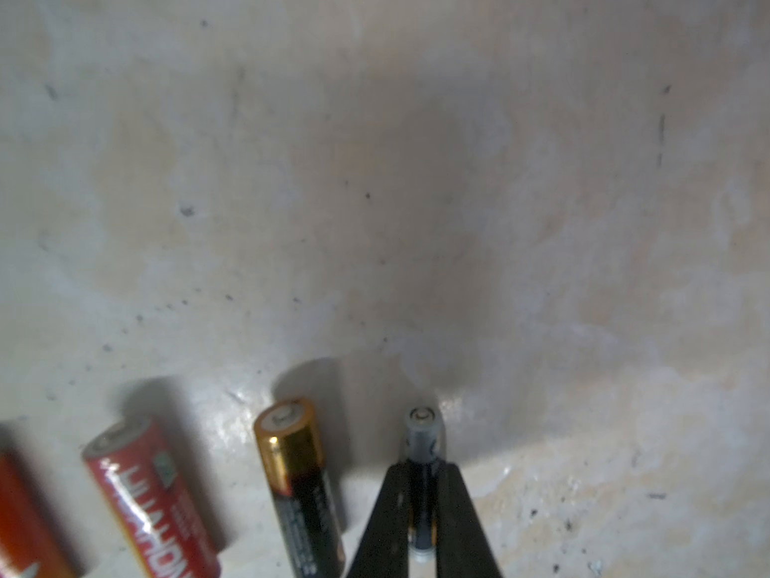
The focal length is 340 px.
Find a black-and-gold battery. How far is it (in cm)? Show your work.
Location: (287, 429)
Edge pixels: (274, 503), (329, 491)
Size in pixels = √((329 - 274)² + (503 - 491)²) = 56 px
True size ≈ 1.3 cm
Distance = focal length × true size / size in pixels = 340 × 1.3 / 56 = 7.9 cm
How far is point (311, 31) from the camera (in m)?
0.067
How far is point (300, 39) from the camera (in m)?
0.067
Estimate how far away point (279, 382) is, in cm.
8.5
